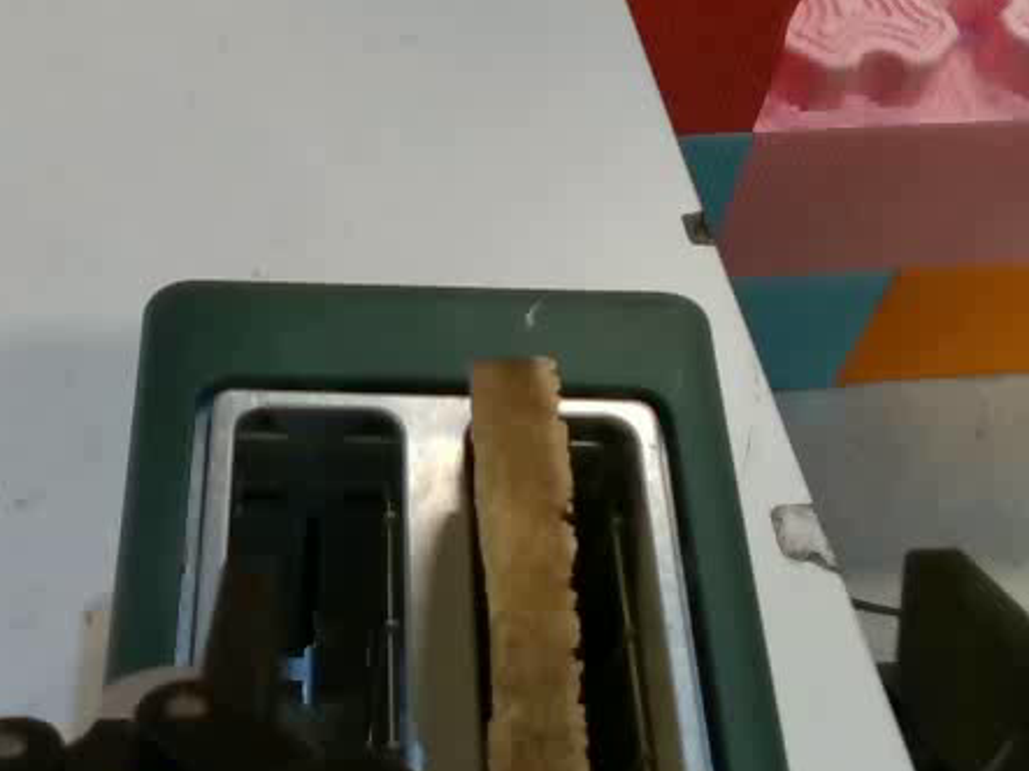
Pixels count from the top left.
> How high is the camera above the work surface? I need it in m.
~0.410m.
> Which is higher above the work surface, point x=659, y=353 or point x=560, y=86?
Point x=659, y=353.
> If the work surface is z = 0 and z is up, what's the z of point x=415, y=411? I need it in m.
~0.165m.
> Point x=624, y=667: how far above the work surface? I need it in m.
~0.144m.
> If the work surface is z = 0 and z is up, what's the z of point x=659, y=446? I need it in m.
~0.161m.
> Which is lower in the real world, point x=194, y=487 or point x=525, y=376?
Point x=194, y=487.
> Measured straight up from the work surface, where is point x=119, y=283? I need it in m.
~0.000m.
